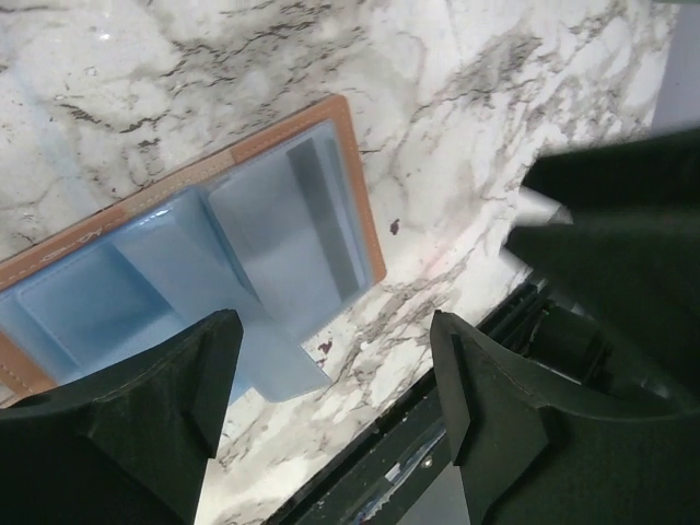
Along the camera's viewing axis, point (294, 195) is 17.7 cm out.
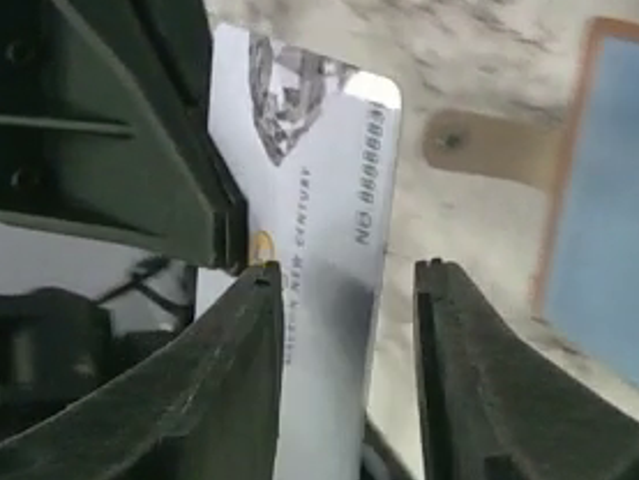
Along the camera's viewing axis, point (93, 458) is 7.6 cm out.
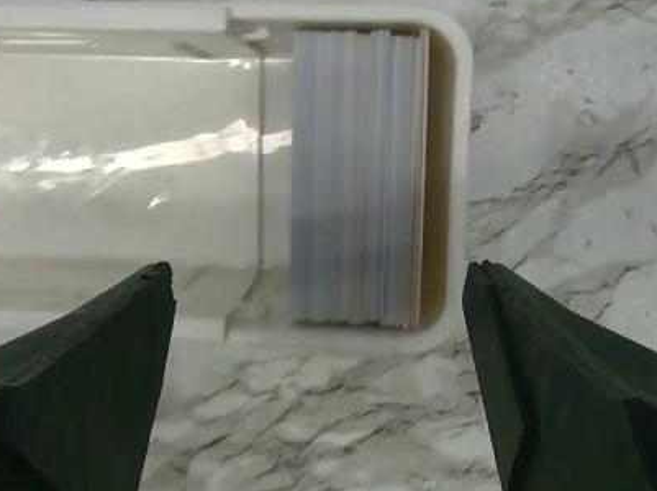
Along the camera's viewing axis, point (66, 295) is 24.9 cm out.
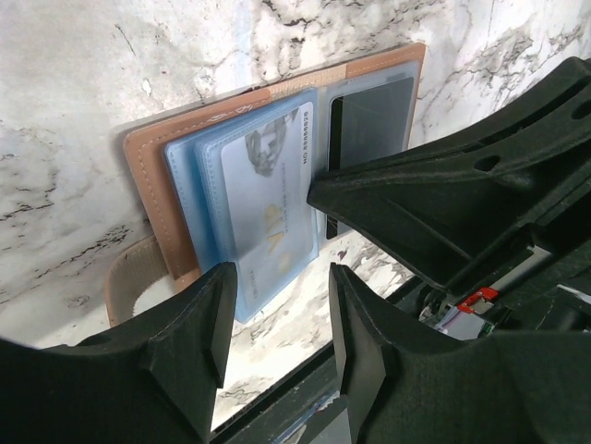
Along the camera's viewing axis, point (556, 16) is 31.3 cm out.
